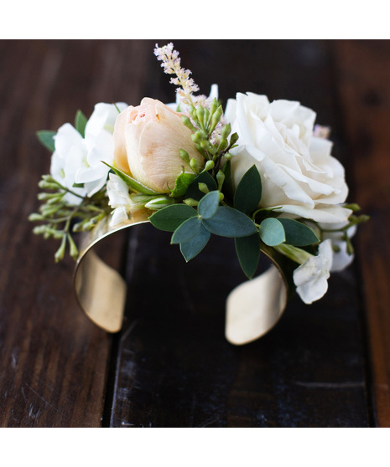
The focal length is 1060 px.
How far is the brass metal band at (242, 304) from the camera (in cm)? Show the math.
Endpoints: (74, 267), (286, 287)
Real size ≈ 6.4 cm
Size in the image = √((286 - 74)² + (287 - 267)²) = 213 px
Distance = focal length · real size / size in the image = 1060 · 6.4 / 213 = 31.8 cm
